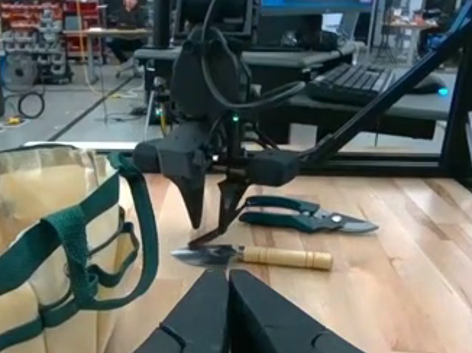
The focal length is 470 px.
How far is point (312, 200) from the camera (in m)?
0.675
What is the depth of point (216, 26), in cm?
44.4
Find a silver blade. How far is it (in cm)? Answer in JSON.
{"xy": [217, 253], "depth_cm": 52.2}
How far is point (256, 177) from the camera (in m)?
0.487
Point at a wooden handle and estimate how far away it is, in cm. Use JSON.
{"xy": [259, 255], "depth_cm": 50.2}
